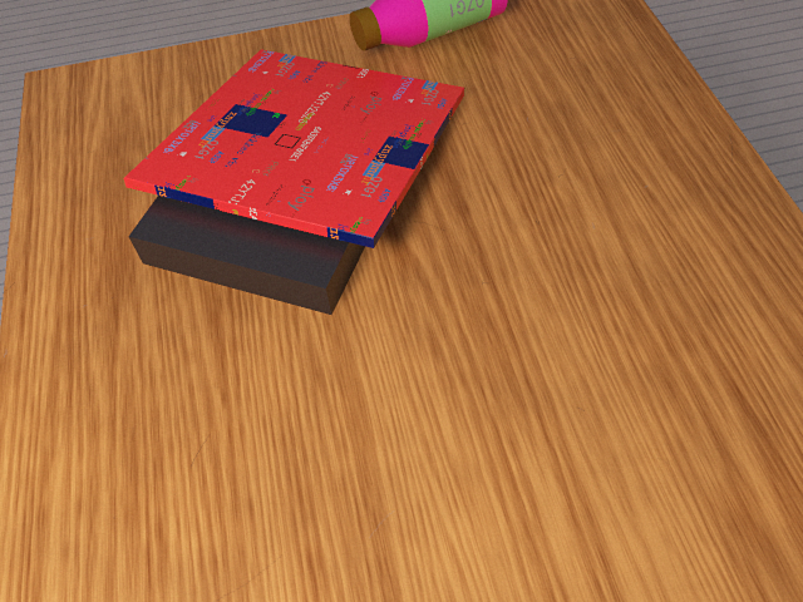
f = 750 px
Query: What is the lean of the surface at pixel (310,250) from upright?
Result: 90°
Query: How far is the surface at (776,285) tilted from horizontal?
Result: 0°
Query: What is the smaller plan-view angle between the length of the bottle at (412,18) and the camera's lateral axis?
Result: 27°
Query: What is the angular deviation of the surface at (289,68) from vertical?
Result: 80°
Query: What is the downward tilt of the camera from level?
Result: 54°
